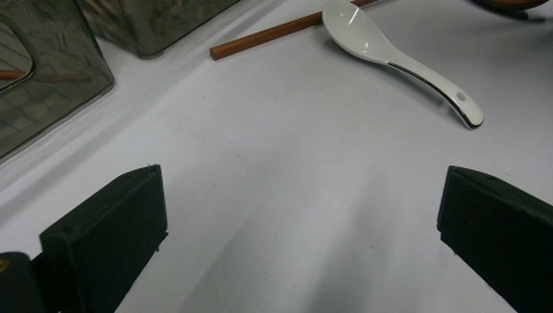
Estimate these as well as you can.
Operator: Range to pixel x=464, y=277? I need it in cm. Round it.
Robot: Its depth is about 12 cm.
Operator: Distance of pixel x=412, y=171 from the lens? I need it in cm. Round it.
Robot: I'd estimate 16 cm.
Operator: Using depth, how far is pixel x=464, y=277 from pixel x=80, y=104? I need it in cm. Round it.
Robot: Around 22 cm, point to point.
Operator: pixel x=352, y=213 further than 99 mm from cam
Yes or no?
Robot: Yes.
